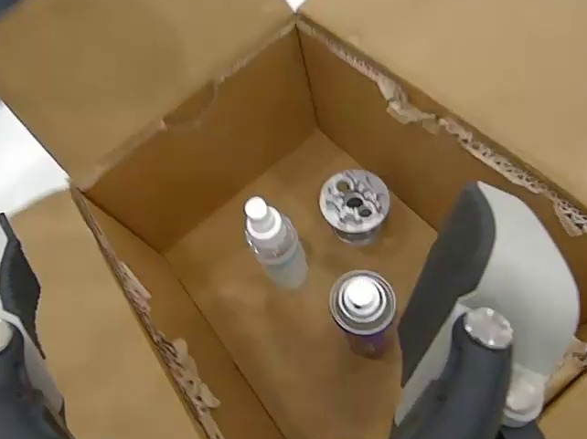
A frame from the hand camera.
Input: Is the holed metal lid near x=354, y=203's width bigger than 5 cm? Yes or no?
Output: Yes.
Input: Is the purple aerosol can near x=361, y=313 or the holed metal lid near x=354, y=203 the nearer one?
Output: The purple aerosol can.
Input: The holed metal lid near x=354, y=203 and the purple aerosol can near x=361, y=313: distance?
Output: Roughly 5 in.
